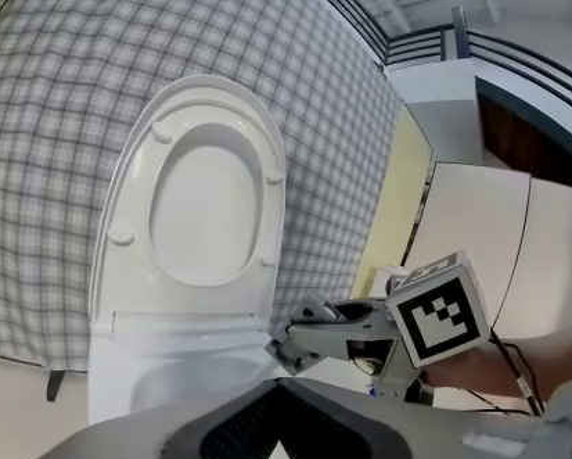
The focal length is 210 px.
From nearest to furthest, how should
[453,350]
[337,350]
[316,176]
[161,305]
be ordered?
[453,350] → [337,350] → [161,305] → [316,176]

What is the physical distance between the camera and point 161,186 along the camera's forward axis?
370 mm

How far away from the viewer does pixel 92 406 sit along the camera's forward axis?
130 mm

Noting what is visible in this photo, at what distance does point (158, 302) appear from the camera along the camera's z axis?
0.324m

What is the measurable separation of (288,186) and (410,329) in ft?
2.338

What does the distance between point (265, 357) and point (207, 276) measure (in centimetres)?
21.0

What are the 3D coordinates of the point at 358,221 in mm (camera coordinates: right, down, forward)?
(398, -52, 1149)

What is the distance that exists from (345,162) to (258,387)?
1039 millimetres

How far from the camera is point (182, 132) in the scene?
0.339 m

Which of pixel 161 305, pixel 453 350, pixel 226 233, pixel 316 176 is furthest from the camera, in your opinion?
pixel 316 176

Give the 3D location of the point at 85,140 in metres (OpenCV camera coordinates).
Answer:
(-0.515, -0.262, 0.405)

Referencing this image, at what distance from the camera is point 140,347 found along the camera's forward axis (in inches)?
10.34

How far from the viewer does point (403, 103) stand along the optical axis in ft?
4.226

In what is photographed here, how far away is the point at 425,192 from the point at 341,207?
4.286ft

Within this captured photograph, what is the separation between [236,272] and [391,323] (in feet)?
1.095

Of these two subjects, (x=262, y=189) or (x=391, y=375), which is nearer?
(x=391, y=375)

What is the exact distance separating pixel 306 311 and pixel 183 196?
0.332 m

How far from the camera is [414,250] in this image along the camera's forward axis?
174.3 centimetres

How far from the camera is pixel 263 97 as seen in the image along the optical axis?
676mm

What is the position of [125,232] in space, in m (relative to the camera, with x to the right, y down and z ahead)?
(-0.257, -0.004, 0.284)

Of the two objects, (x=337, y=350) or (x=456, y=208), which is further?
(x=456, y=208)

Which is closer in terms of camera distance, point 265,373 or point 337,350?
point 337,350

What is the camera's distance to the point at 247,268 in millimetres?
439
